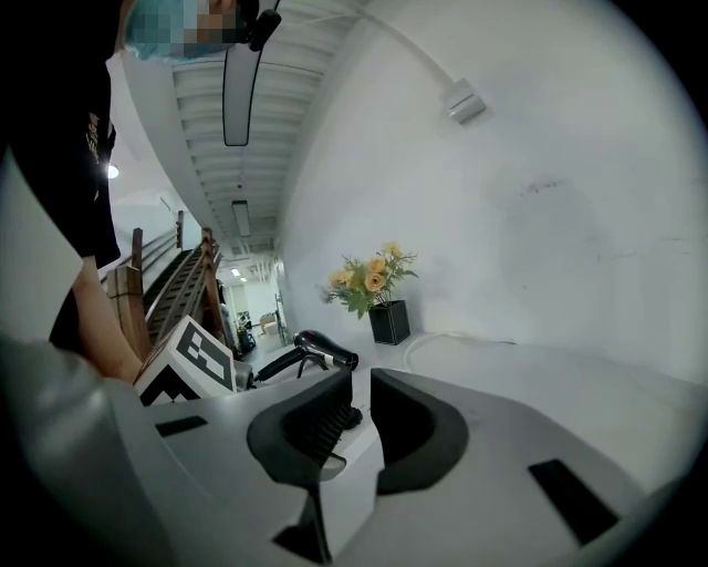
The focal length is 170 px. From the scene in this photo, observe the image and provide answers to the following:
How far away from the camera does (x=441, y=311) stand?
462 millimetres

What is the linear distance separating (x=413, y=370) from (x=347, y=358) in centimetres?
15.3

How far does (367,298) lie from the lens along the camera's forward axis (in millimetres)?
447

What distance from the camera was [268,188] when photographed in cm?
224.1

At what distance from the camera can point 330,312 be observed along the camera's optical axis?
126.8 centimetres

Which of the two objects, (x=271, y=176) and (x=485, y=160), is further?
(x=271, y=176)

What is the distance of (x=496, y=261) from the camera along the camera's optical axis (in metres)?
0.315

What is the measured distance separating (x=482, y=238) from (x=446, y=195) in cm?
15.3

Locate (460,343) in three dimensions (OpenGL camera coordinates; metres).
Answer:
(0.274, -0.152, -0.385)

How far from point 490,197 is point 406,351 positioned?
43.3cm

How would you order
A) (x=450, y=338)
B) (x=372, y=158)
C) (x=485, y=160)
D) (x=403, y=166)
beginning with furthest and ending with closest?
(x=372, y=158) → (x=403, y=166) → (x=450, y=338) → (x=485, y=160)

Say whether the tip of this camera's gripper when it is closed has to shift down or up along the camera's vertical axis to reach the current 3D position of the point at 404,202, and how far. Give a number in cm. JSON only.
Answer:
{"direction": "up", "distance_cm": 33.2}

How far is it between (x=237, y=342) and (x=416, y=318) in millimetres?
3589

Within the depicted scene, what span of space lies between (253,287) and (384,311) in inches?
160.78

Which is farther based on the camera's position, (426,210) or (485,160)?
(426,210)

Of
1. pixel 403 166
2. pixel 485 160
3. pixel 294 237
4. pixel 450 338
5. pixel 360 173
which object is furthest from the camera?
pixel 294 237

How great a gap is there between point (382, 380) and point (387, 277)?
28.2cm

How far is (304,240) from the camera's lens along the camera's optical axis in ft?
5.090

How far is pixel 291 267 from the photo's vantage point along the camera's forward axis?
235.4 cm

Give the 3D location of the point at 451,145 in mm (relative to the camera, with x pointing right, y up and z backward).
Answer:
(253, 372, -329)

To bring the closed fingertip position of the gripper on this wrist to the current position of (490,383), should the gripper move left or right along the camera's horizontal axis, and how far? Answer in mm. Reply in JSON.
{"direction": "right", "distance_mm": 244}

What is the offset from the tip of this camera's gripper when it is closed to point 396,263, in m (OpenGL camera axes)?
(0.093, 0.102, -0.246)

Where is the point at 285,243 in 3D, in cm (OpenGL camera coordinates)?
(-111.1, 67.4, -247.4)

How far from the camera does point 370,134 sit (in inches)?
22.38

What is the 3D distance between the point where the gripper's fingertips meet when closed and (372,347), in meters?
0.435

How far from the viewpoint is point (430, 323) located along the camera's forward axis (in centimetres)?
50.2

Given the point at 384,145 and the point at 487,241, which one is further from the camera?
the point at 384,145
